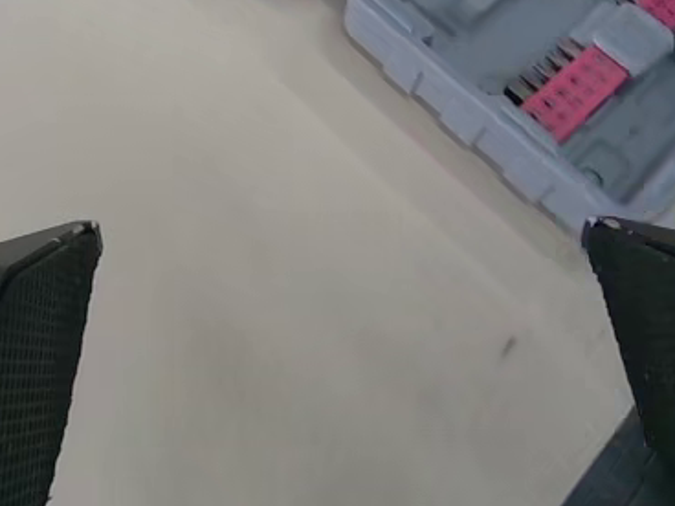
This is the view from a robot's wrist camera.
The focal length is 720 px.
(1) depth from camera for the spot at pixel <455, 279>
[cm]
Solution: roughly 19.8cm
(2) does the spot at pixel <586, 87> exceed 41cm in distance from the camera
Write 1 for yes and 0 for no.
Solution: 0
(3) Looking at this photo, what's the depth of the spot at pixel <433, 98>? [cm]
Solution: roughly 21.0cm
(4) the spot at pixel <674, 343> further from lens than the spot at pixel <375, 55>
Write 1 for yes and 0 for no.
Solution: 0
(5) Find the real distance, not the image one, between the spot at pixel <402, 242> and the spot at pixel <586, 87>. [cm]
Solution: roughly 7.8cm
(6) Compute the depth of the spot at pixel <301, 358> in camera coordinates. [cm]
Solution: roughly 17.9cm
